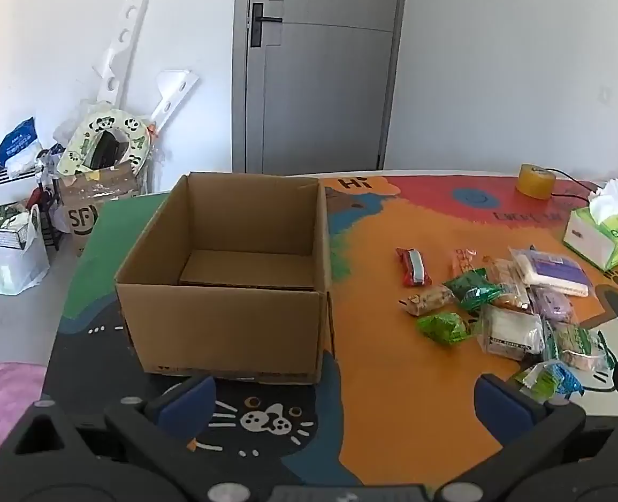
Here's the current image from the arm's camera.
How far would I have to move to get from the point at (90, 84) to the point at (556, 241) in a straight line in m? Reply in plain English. My estimate is 1.95m.
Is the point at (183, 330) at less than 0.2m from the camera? No.
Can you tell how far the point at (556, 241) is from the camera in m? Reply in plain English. Close to 0.55m.
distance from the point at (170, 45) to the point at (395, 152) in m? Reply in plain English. ~1.29m
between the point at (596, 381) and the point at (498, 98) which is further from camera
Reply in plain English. I'd go with the point at (498, 98).
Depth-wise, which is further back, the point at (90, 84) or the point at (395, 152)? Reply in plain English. Farther: the point at (395, 152)
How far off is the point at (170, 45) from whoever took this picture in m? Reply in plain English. Maybe 1.62m.
